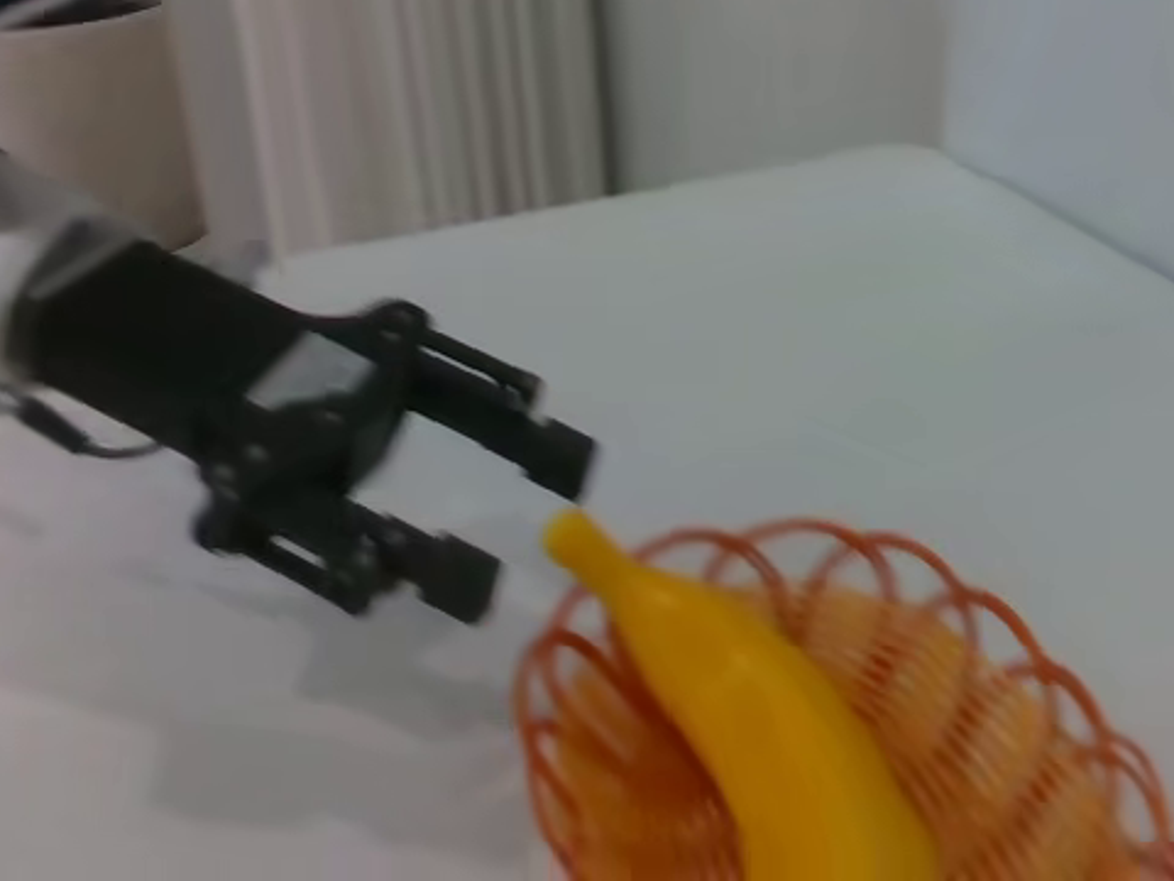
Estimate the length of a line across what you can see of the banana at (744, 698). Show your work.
Actual size ≈ 3.3 cm
Endpoints: (685, 735), (808, 660)
Apparent size = √((808 - 685)² + (735 - 660)²) = 144 px
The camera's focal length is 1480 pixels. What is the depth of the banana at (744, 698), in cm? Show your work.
Distance from the camera = focal length × actual size / apparent size = 1480 × 3.3 / 144 = 33.9 cm
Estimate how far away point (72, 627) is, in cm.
45.7
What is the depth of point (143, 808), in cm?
38.7
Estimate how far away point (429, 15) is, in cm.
171.6
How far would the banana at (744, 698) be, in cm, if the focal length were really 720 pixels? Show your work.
Distance from the camera = focal length × actual size / apparent size = 720 × 3.3 / 144 = 16.5 cm
